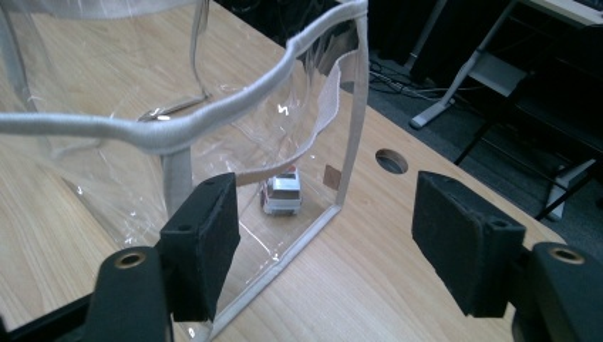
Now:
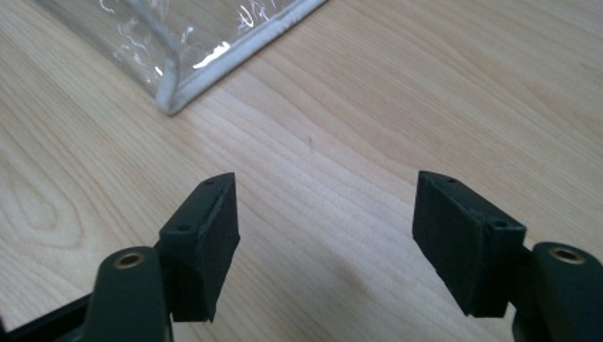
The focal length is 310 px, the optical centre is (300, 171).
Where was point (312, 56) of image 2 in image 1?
[296, 294]
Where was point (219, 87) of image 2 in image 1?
[231, 325]
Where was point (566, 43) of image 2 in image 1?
hidden
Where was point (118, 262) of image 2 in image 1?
on the gripper
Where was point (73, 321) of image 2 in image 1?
on the gripper
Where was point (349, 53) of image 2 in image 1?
[321, 291]
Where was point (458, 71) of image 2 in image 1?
[394, 309]
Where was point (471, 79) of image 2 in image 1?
[403, 316]
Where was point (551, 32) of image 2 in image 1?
hidden
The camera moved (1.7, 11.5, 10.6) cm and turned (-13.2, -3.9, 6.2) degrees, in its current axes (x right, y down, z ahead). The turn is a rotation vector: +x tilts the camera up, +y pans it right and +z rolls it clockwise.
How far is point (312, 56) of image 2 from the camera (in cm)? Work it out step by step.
In image 1: (296, 294)
Lens distortion: small
With the camera's turn undone = (296, 294) rotated by (13.2, 3.9, -6.2) degrees = (326, 216)
Shift in y = 216 − 56 = 160 px
Pixels from centre = 216 − 171 = 45 px
Depth = (focal length × move down − pixels from centre × move ahead) ÷ shift = (310 × 11.5 − 45 × 10.6) ÷ 160 = (3565 − 477) ÷ 160 = 3088 ÷ 160 = 19.3 cm
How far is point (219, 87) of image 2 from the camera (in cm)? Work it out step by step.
In image 1: (231, 325)
Lens distortion: small
With the camera's turn undone = (231, 325) rotated by (13.2, 3.9, -6.2) degrees = (269, 247)
Shift in y = 247 − 87 = 160 px
Pixels from centre = 247 − 171 = 76 px
Depth = (focal length × move down − pixels from centre × move ahead) ÷ shift = (310 × 11.5 − 76 × 10.6) ÷ 160 = (3565 − 805.6) ÷ 160 = 2759.4 ÷ 160 = 17.2 cm
